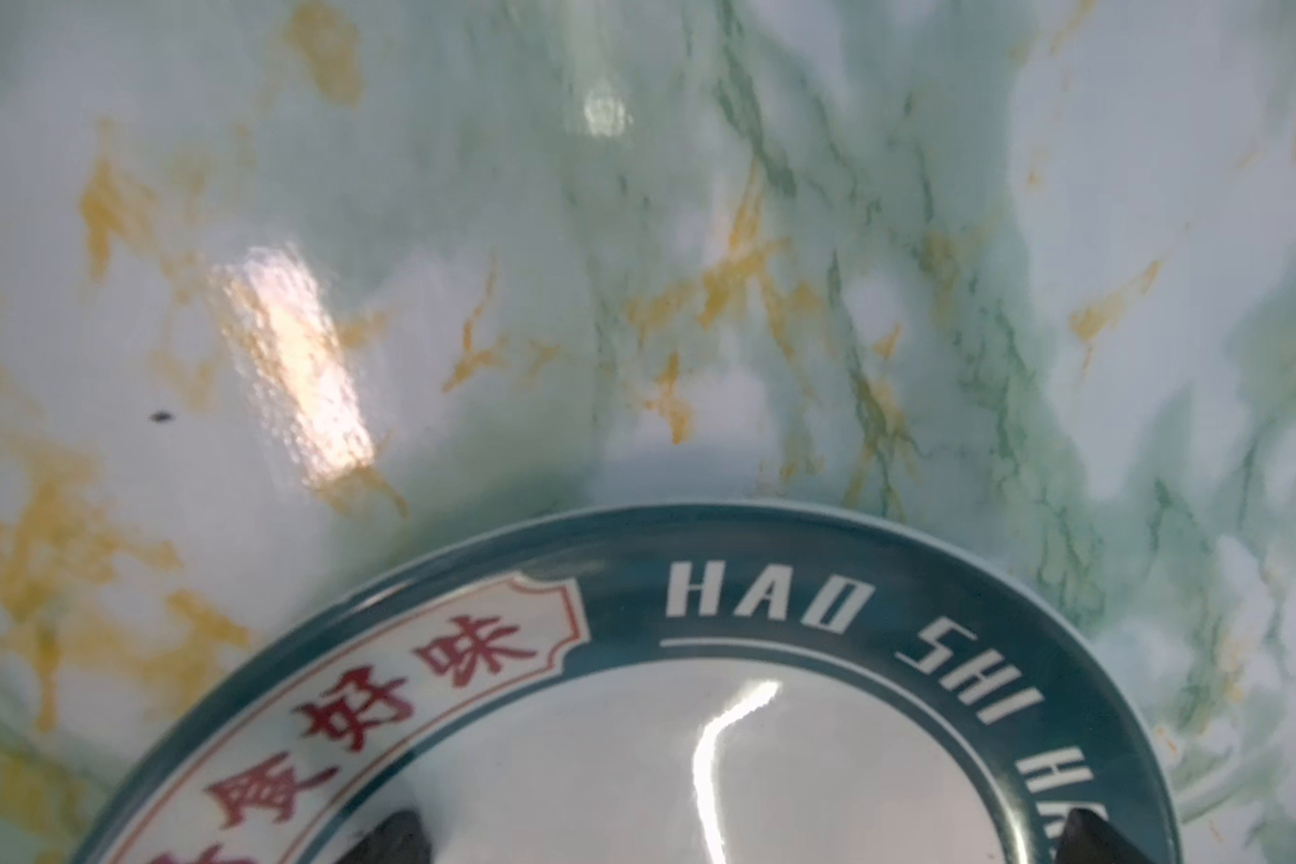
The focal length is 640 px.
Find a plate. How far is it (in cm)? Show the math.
Location: (744, 740)
Edges: (115, 797), (1167, 797)
Size in the image = 1167 - 115 = 1052 px
Physical size ≈ 16.8 cm
Depth = focal length · physical size / size in the image = 640 · 16.8 / 1052 = 10.2 cm
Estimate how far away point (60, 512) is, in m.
0.080
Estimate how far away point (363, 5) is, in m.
0.071
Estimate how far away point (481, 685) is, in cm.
9.7
